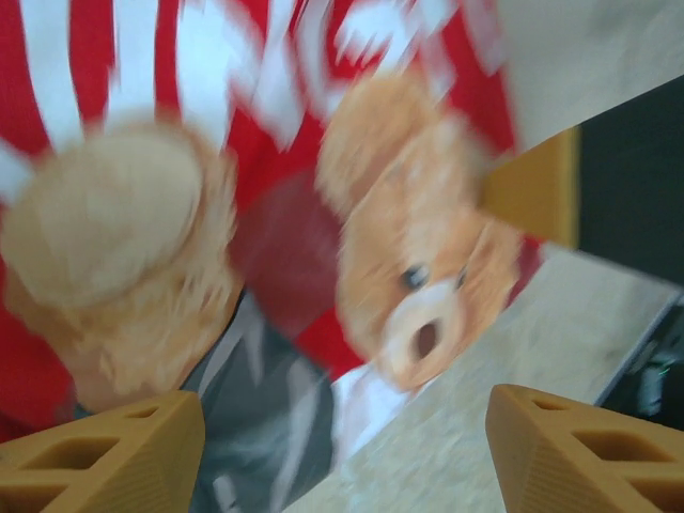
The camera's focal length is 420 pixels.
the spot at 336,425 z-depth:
132 mm
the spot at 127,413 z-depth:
80 mm
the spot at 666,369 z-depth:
318 mm
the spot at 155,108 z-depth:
111 mm
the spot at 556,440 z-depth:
66 mm
